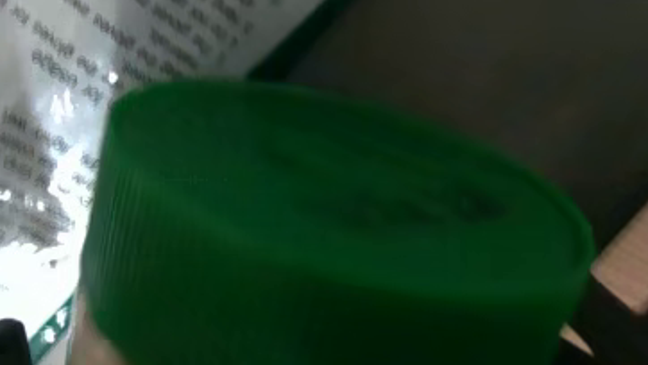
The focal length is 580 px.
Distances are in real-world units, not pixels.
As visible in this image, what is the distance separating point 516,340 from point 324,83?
5.3cm

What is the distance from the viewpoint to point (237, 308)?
6.6 cm

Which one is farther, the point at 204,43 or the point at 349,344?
the point at 204,43

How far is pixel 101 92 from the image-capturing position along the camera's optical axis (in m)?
0.097

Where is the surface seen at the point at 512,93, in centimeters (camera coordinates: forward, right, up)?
(11.2, 3.5, 1.7)

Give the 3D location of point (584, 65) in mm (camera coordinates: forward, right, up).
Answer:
(112, 48, 22)

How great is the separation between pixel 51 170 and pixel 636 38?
0.360ft

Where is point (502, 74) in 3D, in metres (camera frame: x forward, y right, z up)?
(0.111, 0.033, 0.020)

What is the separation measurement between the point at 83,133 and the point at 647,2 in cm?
10.4

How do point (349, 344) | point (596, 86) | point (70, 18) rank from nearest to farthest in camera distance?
point (349, 344), point (70, 18), point (596, 86)

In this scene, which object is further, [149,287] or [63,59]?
[63,59]

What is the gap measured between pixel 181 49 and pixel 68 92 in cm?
2.1

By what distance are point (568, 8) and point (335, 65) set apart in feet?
0.142

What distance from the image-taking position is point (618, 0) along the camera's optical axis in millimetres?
109

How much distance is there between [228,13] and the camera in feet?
0.314

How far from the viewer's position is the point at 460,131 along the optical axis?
0.113 m

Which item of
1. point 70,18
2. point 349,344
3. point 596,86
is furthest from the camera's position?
point 596,86

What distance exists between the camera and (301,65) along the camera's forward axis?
4.04 inches

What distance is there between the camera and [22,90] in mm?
93

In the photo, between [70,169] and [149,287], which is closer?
[149,287]

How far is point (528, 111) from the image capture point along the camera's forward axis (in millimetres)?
114

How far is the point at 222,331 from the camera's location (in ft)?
0.219

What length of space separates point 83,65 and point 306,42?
0.039m
